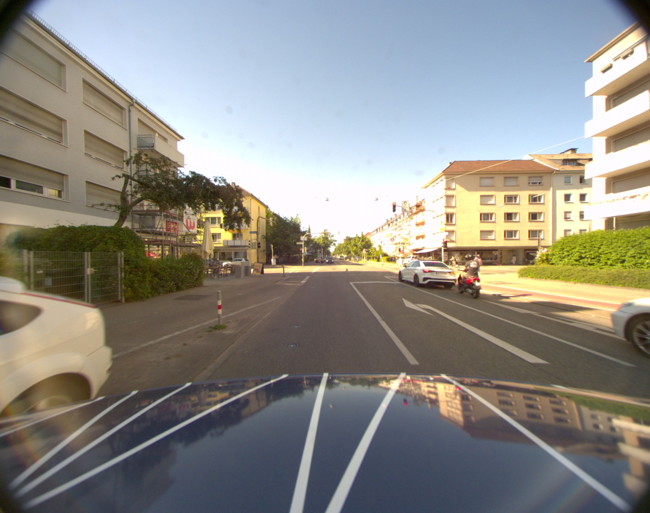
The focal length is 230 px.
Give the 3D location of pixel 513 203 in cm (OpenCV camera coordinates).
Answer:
(2896, -865, 3532)

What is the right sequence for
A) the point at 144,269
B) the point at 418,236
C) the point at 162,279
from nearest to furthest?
1. the point at 144,269
2. the point at 162,279
3. the point at 418,236

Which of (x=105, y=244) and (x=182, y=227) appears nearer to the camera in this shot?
(x=105, y=244)

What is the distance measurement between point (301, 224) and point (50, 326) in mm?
42887

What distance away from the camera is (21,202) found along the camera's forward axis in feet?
32.7

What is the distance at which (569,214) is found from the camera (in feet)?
116

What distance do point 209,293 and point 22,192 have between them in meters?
12.2

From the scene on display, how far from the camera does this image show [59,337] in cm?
185

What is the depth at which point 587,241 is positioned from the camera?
12820 mm

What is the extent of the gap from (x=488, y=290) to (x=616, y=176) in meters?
14.0

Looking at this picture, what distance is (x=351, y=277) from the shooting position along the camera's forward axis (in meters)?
16.9

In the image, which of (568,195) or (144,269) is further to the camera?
(568,195)

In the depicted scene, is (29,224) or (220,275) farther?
(220,275)

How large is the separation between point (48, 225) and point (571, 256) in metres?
28.2

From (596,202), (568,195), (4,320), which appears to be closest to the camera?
(4,320)

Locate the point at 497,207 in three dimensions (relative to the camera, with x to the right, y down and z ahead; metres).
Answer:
(26.56, -7.97, 35.44)

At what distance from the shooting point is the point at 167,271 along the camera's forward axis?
865cm

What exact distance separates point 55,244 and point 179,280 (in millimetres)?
3598

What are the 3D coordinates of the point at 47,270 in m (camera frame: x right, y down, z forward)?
(-6.35, 0.25, 5.18)

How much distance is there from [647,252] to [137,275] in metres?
21.1

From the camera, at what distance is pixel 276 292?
1075 centimetres

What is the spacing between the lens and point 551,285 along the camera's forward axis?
11.4m

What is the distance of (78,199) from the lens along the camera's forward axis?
1221cm
